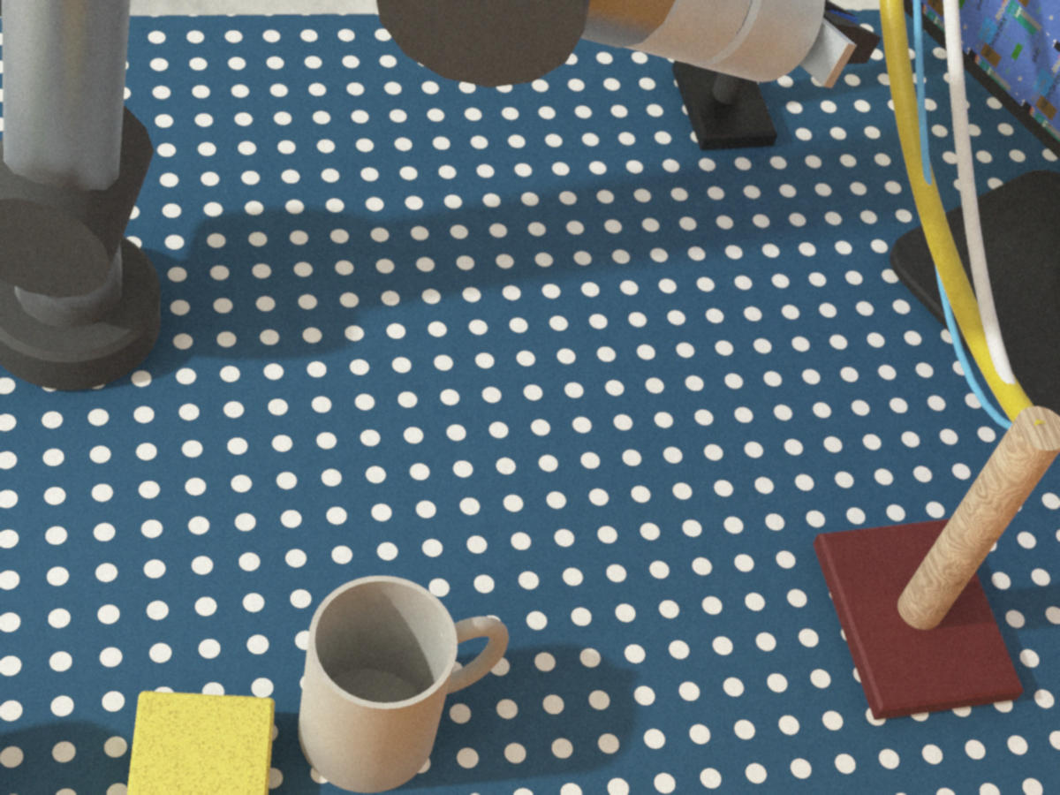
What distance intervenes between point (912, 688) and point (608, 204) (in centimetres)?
38.3

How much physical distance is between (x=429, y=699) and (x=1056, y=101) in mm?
563

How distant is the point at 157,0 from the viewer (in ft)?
7.33

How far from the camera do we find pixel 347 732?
2.899 ft

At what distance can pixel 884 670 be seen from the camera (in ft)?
3.31

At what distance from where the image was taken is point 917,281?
46.80 inches

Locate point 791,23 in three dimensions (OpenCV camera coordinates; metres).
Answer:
(0.108, -0.155, 0.751)

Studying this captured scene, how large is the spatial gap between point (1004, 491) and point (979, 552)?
0.190 ft

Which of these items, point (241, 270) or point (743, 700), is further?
point (241, 270)

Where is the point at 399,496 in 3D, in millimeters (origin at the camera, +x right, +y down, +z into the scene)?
(-75, 57, 1043)

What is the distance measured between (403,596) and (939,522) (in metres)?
0.35

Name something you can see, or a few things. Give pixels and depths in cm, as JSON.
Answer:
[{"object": "mug", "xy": [383, 664], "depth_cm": 96.8}]

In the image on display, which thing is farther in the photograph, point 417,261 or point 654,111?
point 654,111

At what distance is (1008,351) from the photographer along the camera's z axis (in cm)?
116.6

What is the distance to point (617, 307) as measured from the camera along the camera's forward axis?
115.0cm

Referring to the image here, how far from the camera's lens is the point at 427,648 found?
0.93 meters

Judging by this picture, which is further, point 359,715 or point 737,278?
point 737,278

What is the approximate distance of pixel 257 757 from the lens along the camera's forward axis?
2.980 ft
